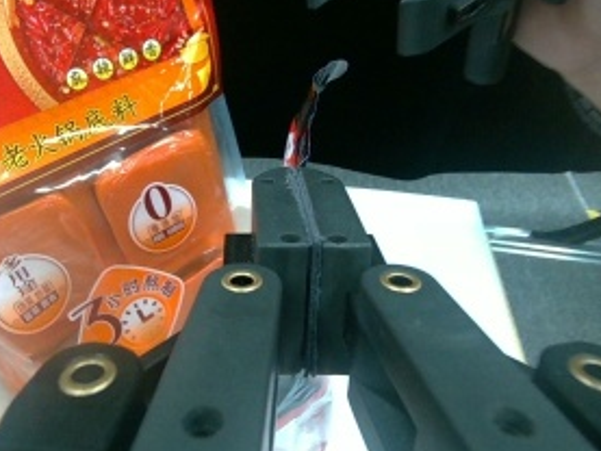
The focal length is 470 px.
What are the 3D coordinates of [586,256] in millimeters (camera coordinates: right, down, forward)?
(791, 88, 1367)

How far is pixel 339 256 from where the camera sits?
0.089m

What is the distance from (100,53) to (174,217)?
0.267 feet

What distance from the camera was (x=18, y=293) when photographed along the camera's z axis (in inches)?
7.50

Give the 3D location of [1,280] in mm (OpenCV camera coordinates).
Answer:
(-124, 23, 184)

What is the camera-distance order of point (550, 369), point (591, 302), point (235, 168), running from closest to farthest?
1. point (550, 369)
2. point (235, 168)
3. point (591, 302)

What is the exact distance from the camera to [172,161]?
0.219 m

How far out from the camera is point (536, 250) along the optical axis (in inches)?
54.14

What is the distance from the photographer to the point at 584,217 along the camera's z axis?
1.492 meters

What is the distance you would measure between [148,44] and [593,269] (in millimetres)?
1433

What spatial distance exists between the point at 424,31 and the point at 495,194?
1493mm

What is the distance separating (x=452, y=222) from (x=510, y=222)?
45.76 inches

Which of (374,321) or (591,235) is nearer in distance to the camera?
(374,321)

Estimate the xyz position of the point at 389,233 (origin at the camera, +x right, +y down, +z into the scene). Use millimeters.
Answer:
(73, 6, 400)

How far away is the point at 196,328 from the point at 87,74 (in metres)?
0.162

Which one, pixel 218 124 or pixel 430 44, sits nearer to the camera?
pixel 430 44

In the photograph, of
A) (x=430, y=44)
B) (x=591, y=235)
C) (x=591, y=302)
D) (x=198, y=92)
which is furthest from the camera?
(x=591, y=235)

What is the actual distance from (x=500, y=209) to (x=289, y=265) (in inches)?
60.89

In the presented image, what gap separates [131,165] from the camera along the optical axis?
20.8 cm

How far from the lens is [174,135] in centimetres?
21.7

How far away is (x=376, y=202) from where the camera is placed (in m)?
0.425

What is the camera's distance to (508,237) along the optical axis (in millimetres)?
1406

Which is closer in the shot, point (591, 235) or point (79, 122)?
point (79, 122)
